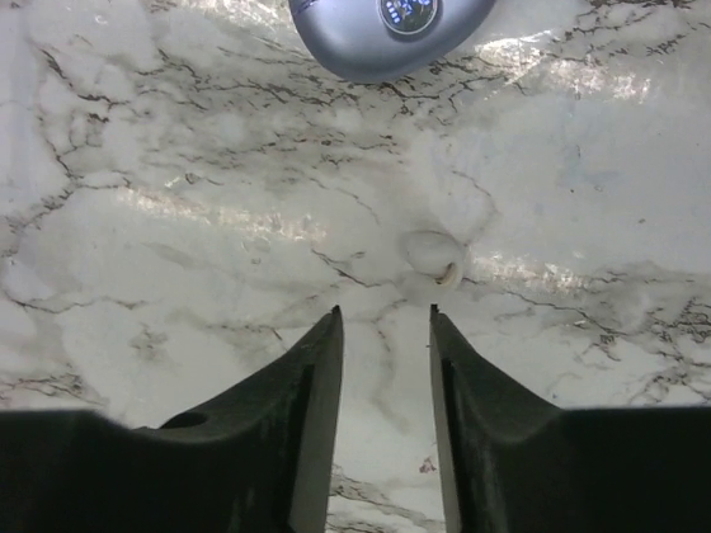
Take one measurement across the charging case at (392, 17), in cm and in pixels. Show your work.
Actual size ≈ 5.4 cm
Opposite edges: (293, 17), (484, 17)
Size in pixels = 484 − 293 = 191 px
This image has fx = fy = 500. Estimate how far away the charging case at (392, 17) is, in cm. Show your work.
Distance = focal length × actual size ÷ size in pixels = 500 × 5.4 ÷ 191 = 14.1 cm
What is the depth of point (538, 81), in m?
0.168
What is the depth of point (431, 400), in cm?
21.0
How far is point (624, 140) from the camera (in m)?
0.174
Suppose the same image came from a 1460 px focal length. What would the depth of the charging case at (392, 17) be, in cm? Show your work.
Distance = focal length × actual size ÷ size in pixels = 1460 × 5.4 ÷ 191 = 41.3 cm
